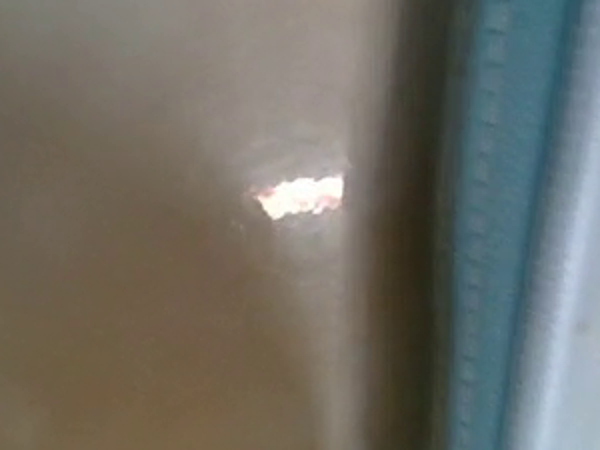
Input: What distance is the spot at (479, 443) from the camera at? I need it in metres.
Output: That's 0.092 m.
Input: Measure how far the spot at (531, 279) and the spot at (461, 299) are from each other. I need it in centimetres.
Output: The distance is about 0.8 cm.
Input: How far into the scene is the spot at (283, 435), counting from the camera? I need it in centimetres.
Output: About 9.1 cm.
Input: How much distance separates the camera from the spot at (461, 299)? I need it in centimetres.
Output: 8.5 cm or so.
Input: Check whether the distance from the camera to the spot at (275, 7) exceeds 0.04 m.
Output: yes
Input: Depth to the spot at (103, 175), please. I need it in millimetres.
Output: About 67 mm from the camera.
